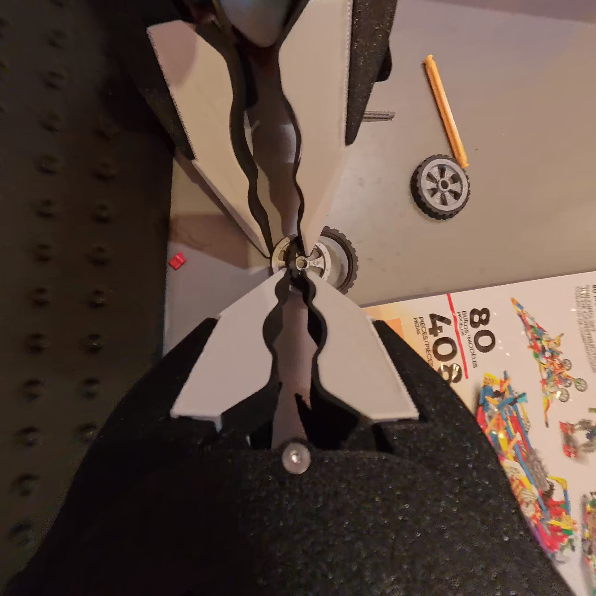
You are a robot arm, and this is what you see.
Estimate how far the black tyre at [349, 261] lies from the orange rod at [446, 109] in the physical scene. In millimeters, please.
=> 140 mm.
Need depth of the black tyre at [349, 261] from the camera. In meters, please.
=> 0.166 m.
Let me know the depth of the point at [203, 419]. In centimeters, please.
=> 6.2 cm.
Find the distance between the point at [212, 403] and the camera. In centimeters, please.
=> 6.6 cm.
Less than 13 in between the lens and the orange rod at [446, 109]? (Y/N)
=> Y.
